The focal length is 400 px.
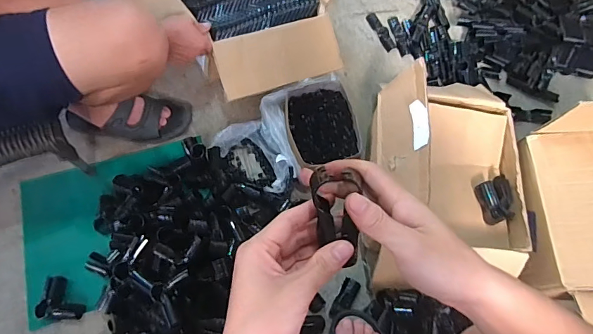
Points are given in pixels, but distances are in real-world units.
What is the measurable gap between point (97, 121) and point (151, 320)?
0.46m

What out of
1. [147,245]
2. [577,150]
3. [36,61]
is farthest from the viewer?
[577,150]

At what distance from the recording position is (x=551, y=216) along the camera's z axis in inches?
30.00

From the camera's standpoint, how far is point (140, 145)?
90.9 centimetres

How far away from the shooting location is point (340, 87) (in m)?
0.92

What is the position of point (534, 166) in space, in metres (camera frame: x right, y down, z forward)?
(0.468, -0.002, 0.799)

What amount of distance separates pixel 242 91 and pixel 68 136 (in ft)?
1.36

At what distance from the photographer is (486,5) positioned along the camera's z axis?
1083mm

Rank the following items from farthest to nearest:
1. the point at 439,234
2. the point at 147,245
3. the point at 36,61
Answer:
1. the point at 147,245
2. the point at 36,61
3. the point at 439,234

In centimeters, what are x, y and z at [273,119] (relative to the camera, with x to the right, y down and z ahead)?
(-5.2, -10.6, 87.8)

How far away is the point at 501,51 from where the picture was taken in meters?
1.01

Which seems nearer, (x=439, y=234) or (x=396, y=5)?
(x=439, y=234)

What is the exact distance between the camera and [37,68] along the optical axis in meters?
0.55

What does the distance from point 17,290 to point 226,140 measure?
0.51 meters

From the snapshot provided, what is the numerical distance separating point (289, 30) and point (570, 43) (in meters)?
0.72

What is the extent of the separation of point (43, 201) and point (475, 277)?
2.832 feet

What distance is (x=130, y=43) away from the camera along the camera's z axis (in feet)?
1.77

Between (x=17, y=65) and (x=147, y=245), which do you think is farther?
(x=147, y=245)

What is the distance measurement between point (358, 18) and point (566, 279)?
0.78m

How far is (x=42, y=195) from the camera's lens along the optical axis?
84.3 cm

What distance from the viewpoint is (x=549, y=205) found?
767 mm

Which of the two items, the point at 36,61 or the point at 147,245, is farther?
the point at 147,245

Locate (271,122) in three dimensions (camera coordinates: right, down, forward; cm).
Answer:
(-5.6, -9.8, 87.7)
